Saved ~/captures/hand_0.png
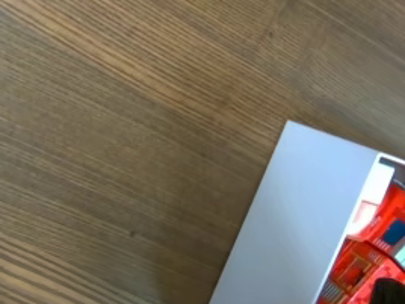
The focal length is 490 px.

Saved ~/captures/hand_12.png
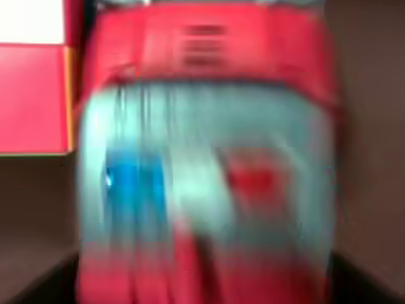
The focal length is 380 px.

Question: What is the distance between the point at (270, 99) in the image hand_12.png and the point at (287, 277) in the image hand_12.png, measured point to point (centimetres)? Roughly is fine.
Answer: 3 centimetres

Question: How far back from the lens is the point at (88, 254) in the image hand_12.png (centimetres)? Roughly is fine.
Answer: 7 centimetres

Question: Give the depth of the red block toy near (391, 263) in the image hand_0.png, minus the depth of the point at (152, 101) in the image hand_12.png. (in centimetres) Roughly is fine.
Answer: 23 centimetres

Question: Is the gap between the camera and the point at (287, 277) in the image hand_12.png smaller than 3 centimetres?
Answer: nope

